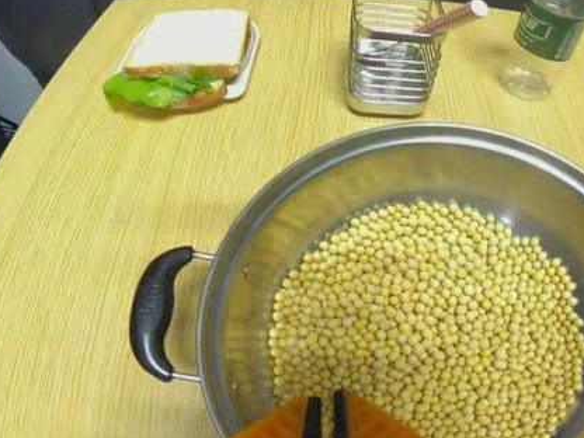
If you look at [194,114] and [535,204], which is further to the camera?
[194,114]

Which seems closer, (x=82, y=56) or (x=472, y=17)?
(x=472, y=17)

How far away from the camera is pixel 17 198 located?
354 millimetres

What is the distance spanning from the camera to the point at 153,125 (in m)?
0.40

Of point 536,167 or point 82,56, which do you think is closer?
point 536,167

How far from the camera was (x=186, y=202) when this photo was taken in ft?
1.15

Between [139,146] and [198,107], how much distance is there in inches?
2.84

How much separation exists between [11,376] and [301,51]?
0.45 meters

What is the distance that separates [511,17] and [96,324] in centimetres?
62.4

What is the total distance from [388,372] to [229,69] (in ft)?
1.02

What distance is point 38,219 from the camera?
34.1cm

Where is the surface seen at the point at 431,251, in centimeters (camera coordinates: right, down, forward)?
(9.8, 2.7, 30.3)

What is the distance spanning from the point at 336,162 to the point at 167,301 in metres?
0.13

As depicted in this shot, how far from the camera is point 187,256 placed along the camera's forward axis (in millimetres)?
251

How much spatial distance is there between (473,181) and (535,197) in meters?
0.05

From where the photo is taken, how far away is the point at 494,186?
11.52 inches

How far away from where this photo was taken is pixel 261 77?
43.2cm

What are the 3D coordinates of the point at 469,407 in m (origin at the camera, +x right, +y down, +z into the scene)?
(0.109, 0.137, 0.245)

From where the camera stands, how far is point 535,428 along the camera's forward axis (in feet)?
0.76

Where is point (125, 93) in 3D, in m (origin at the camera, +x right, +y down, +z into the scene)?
(-0.151, -0.126, 0.371)

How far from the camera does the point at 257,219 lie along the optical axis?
0.803 ft
